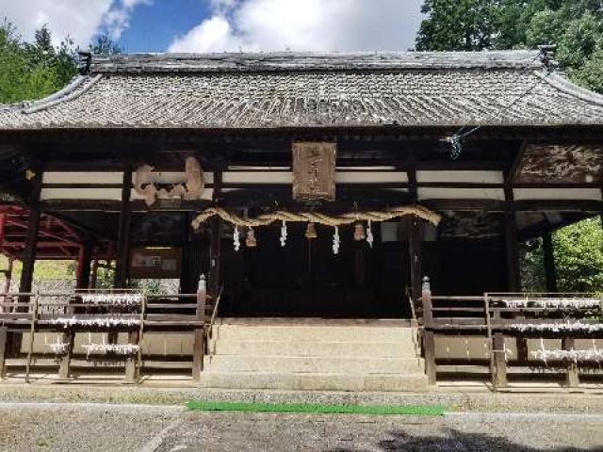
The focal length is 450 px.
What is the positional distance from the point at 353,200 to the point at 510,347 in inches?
191

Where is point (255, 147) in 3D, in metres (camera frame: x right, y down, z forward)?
(-1.08, -1.85, 10.51)

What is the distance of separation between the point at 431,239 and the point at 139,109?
30.0ft

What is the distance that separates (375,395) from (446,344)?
316 centimetres

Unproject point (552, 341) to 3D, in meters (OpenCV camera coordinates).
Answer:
(5.73, 2.63, 10.17)

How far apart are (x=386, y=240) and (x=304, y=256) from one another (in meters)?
2.54

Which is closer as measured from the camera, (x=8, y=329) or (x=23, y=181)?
(x=8, y=329)

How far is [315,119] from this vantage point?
1024 cm

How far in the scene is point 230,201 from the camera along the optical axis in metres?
10.7

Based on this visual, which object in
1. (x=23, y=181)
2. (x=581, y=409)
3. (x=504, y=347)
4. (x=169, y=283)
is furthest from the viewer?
(x=169, y=283)

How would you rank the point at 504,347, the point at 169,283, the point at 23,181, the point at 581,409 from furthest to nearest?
the point at 169,283 > the point at 23,181 > the point at 504,347 > the point at 581,409

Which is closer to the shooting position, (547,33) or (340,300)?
(340,300)

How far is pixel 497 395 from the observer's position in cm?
775

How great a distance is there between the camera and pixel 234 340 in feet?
31.4

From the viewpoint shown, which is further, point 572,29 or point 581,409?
point 572,29

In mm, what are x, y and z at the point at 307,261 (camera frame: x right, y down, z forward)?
(186, 1070, 13508)

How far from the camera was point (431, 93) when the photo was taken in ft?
44.5

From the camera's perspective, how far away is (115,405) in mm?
7430

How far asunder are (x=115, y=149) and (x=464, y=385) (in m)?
9.18

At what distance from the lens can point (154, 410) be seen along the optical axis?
721 cm

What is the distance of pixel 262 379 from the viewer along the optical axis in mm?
8406

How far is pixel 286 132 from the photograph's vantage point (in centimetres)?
954

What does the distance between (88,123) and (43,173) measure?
255 centimetres
